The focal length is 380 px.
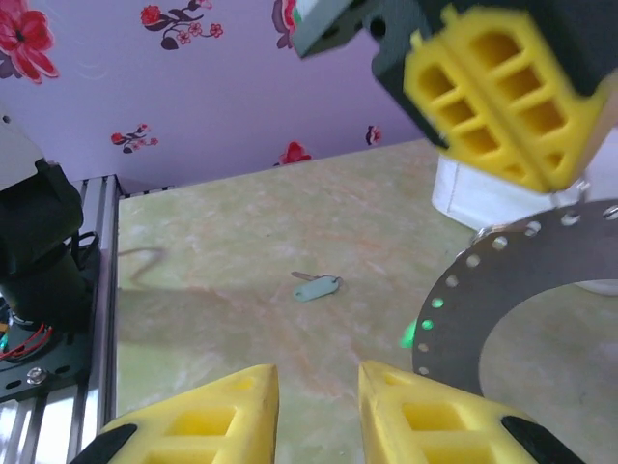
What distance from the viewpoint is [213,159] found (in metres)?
0.69

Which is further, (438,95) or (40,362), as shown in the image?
(40,362)

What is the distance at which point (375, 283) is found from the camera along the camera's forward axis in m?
0.40

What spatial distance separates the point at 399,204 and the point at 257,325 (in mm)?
279

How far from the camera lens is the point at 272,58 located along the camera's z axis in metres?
0.64

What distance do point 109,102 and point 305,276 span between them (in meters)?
0.43

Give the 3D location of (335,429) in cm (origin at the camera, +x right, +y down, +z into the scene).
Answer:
(1.7, 14.3, 27.2)

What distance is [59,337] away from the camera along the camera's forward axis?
33.6 cm

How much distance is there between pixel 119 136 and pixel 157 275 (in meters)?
0.31

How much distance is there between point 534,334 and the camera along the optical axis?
33.6 centimetres

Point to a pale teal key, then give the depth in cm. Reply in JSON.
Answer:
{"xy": [318, 286], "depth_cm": 39.3}

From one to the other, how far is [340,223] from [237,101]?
314 millimetres

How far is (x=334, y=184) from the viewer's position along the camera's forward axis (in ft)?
1.92

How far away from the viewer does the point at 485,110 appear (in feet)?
0.35

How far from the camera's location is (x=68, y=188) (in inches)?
12.75

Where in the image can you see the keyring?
(483, 309)

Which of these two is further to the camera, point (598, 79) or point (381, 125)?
point (381, 125)

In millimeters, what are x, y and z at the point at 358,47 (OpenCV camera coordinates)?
(86, -337, 682)

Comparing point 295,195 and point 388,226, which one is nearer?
point 388,226
